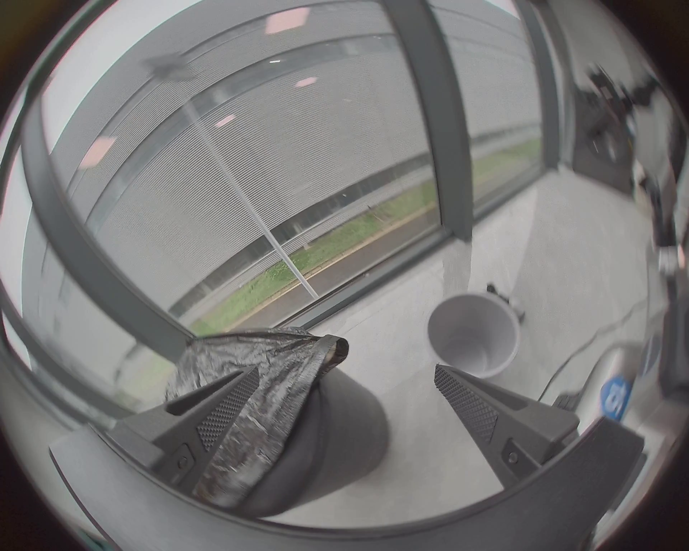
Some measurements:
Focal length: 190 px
1. closer to camera: the point at 307,132 or the point at 503,253?
The point at 307,132
2. So how far away from us is the point at 291,164 in this picture, in cm?
53.2 centimetres
3. Camera distance of the point at 403,354, in cm?
62.4 centimetres
4. Between the point at 404,329 and the point at 352,127, what's the distance, in cm?
76.3 centimetres
